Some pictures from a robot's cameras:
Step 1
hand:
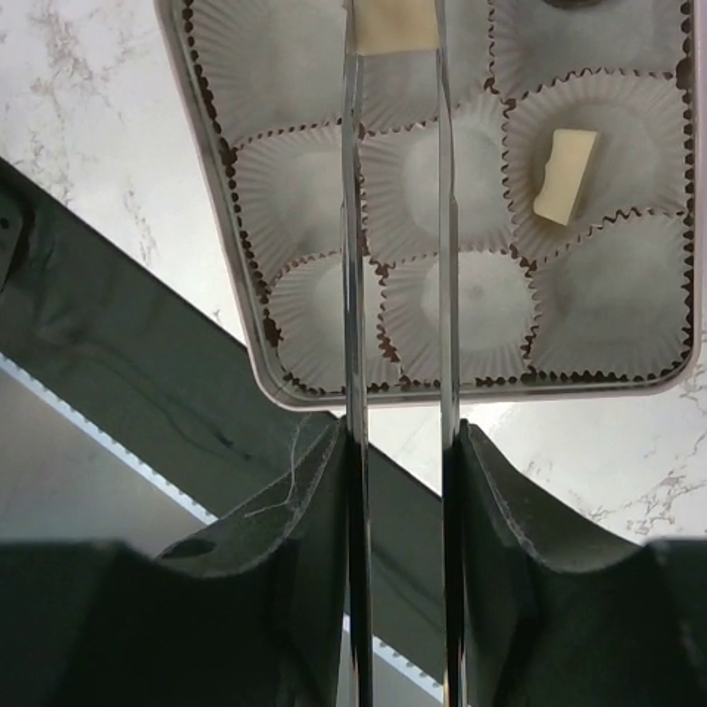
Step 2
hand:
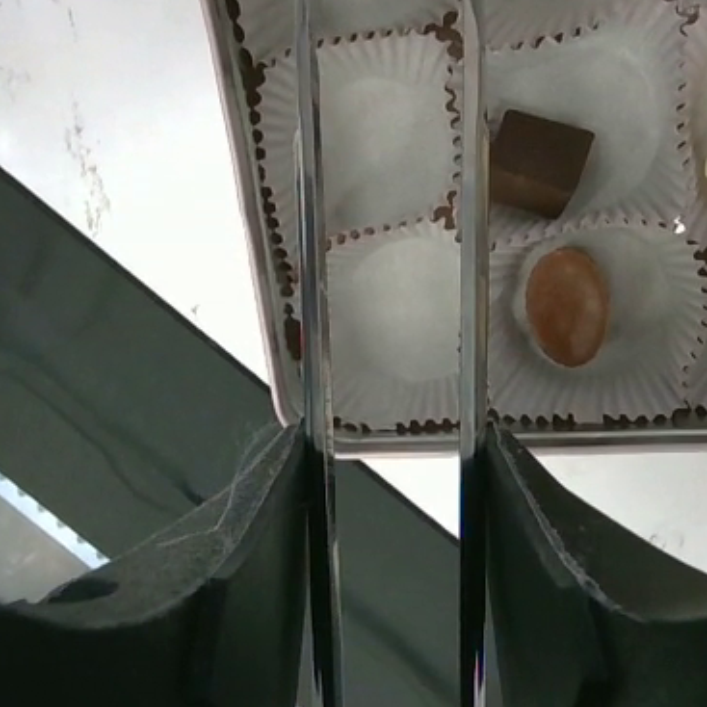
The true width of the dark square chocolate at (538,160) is 3 centimeters.
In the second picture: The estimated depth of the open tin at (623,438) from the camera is 21 centimeters.
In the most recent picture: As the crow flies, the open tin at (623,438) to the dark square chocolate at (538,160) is 8 centimeters.
